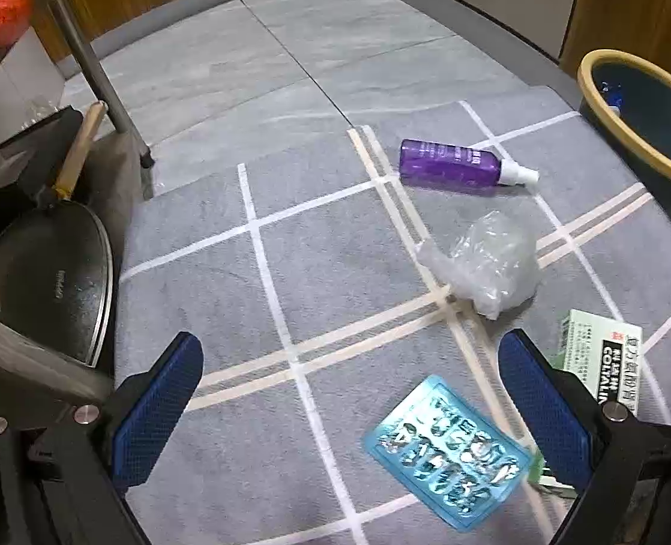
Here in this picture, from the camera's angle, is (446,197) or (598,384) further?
(446,197)

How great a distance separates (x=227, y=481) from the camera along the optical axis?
0.717ft

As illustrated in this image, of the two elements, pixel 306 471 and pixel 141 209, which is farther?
pixel 141 209

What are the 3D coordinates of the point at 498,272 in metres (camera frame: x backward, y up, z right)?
(-0.224, -0.002, 0.105)

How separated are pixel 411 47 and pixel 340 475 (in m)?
0.943

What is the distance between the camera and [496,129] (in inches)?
13.22

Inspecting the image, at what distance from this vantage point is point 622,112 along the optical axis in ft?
1.366

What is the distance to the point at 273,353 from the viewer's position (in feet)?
0.855

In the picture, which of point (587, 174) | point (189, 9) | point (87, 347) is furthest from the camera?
point (189, 9)

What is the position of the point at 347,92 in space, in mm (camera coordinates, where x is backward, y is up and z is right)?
(-736, 390, 25)

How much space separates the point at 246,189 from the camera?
332 mm

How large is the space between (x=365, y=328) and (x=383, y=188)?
0.420ft

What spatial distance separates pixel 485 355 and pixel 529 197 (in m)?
0.154

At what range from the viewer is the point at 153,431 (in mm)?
76

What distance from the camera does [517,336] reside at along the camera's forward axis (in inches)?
3.91

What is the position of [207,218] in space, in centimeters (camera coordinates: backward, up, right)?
(-32.1, 4.8, -11.7)

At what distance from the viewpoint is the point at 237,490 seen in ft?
0.706

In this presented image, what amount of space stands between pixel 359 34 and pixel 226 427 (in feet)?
3.253

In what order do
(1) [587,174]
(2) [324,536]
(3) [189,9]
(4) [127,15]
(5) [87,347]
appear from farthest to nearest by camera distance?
(3) [189,9] > (4) [127,15] > (1) [587,174] > (5) [87,347] > (2) [324,536]

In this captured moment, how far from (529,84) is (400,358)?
78.2 cm

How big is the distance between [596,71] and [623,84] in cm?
8.7

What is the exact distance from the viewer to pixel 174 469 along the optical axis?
0.223 metres

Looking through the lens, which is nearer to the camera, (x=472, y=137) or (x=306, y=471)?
(x=306, y=471)
